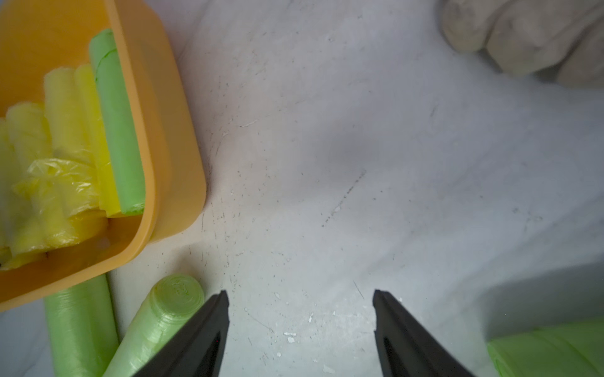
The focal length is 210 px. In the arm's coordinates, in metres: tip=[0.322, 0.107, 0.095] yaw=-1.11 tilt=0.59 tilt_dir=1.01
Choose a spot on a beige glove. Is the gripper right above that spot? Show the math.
Beige glove: pixel (522, 35)
Spot straight below the gripper: (333, 254)
Error right in the image ≈ 0.115 m
Error up in the image ≈ 0.134 m
Image right, in the arm's axes = (cos(yaw), sin(yaw)) = (cos(-1.11), sin(-1.11)) = (0.445, -0.896)
Image up, in the arm's axes = (-sin(yaw), cos(yaw)) = (0.896, 0.445)
Move = error right × image right + error up × image up = 0.115 × (0.445, -0.896) + 0.134 × (0.896, 0.445) = (0.171, -0.043) m
New position = tip + move = (0.322, 0.107) + (0.171, -0.043) = (0.493, 0.064) m
Distance to move = √(0.171² + (-0.043)²) = 0.176 m
Lined up (within 0.02 m)? 0.176 ≥ 0.02, so no
